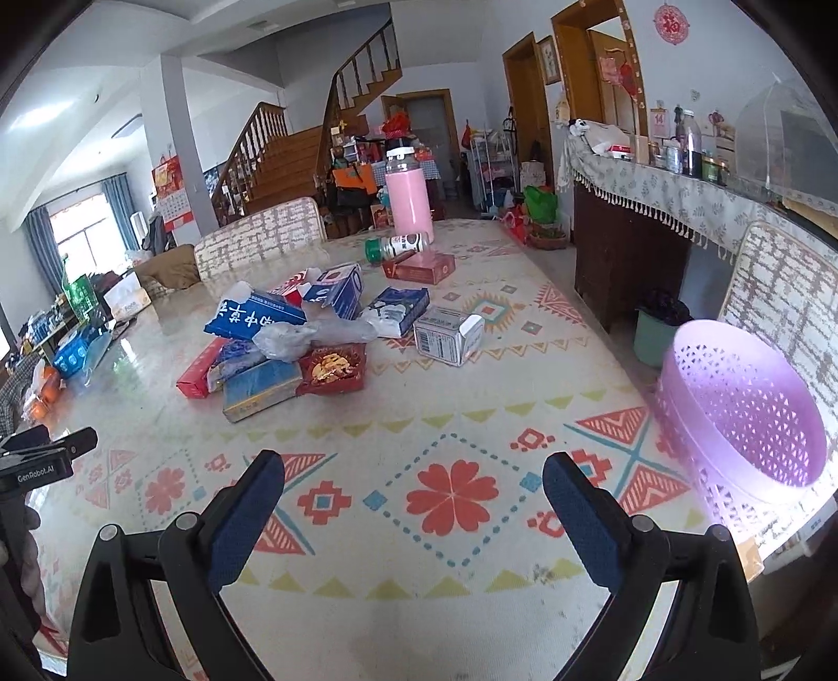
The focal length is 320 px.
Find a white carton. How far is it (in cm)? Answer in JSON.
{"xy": [447, 334], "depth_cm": 26.2}
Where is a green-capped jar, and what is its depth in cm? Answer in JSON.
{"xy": [398, 245], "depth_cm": 49.4}
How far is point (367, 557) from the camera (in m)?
0.157
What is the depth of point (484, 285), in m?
0.395
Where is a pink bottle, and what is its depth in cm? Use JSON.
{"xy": [408, 202], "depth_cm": 50.4}
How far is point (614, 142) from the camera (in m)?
1.031
